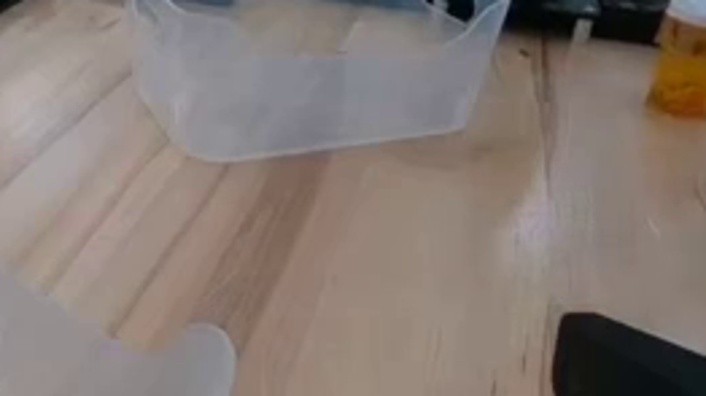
depth of the spot at pixel (163, 243)
Answer in metres. Format: JSON Answer: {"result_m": 0.38}
How far do you reckon the spot at pixel (319, 281) is from the spot at pixel (163, 243) (metres)? Format: JSON Answer: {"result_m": 0.07}
The spot at pixel (348, 198) is how far from the camera (metres)? Format: JSON Answer: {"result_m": 0.44}
Work out how far the spot at pixel (49, 300) is from the camera's viewpoint. Answer in metres. Format: JSON Answer: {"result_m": 0.30}
